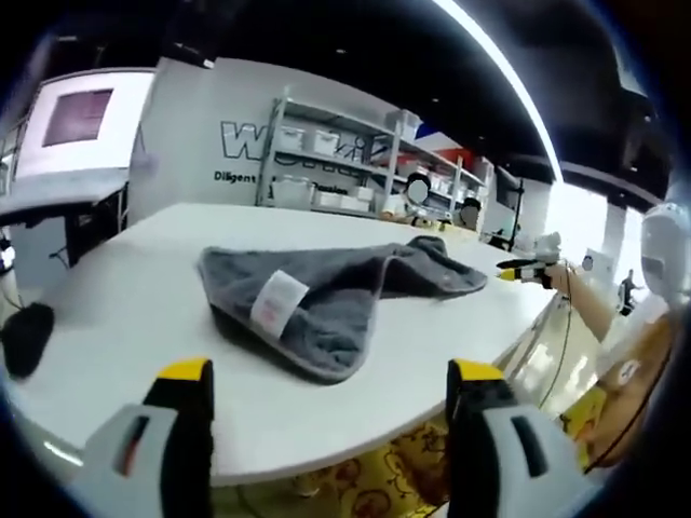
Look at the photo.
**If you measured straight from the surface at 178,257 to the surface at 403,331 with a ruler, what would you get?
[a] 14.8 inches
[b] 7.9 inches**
a

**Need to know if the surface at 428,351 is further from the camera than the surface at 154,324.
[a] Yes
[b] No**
a

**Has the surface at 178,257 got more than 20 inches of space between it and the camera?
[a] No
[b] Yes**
a

